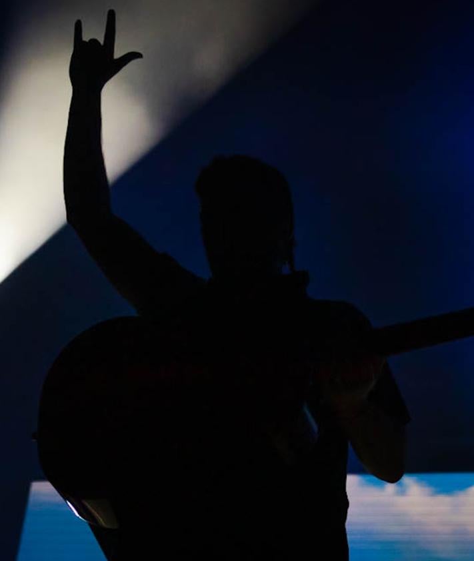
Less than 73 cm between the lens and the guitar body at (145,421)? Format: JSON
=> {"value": false}
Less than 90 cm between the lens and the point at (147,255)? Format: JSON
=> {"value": false}
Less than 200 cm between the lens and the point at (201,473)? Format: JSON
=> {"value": true}
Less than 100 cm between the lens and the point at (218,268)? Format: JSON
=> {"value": false}
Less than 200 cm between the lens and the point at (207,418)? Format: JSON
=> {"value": true}
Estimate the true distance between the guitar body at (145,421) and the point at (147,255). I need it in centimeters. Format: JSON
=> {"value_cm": 45.1}
